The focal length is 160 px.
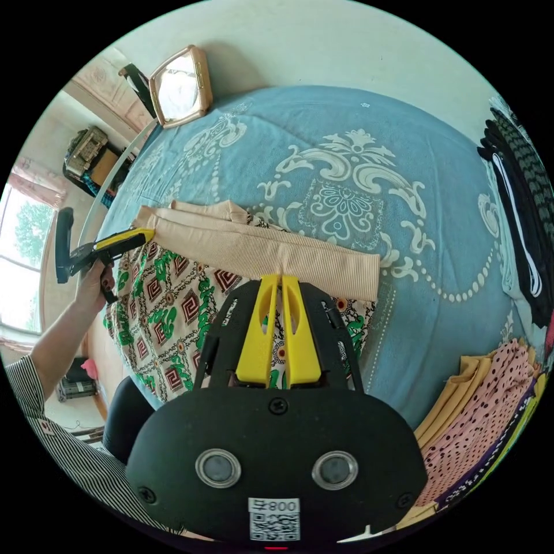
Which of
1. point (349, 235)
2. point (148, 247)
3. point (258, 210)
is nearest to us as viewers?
point (349, 235)

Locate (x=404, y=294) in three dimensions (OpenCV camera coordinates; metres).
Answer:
(0.173, 0.020, 0.182)

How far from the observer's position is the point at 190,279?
268 mm

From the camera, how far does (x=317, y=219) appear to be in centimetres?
23.4

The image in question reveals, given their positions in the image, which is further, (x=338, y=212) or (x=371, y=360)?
(x=338, y=212)

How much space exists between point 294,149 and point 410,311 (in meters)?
0.358

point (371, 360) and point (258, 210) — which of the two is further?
point (258, 210)

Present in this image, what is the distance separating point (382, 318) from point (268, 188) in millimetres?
281

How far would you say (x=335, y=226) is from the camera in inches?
8.86

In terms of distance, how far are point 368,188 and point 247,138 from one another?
323mm

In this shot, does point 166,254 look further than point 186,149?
No

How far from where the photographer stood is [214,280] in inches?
9.97

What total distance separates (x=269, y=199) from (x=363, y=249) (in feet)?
0.579

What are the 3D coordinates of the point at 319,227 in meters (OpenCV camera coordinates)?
(0.061, -0.080, 0.231)

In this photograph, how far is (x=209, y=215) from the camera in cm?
28.7

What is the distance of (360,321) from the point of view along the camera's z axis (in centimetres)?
18.2

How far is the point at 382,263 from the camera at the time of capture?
19.8cm

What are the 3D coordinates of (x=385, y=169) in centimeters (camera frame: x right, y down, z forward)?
(19.2, -20.0, 21.3)

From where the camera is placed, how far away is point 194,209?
0.302 meters

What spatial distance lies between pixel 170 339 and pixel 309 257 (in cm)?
29.5

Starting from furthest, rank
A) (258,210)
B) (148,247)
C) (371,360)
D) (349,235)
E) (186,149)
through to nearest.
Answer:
(186,149), (148,247), (258,210), (349,235), (371,360)

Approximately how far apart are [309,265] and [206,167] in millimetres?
374

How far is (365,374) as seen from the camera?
0.575 feet
